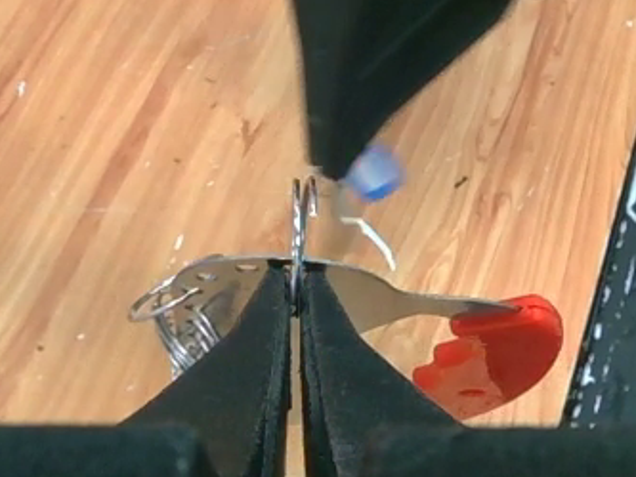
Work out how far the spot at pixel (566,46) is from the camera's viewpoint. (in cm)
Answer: Approx. 47.5 centimetres.
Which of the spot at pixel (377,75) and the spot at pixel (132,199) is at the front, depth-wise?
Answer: The spot at pixel (377,75).
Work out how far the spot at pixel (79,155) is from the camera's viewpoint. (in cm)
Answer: Approx. 47.4 centimetres.
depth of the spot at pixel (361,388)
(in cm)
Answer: Approx. 9.0 centimetres.
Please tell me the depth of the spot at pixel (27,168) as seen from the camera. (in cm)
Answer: Approx. 47.5 centimetres.
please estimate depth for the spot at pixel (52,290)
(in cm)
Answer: Approx. 44.1 centimetres.
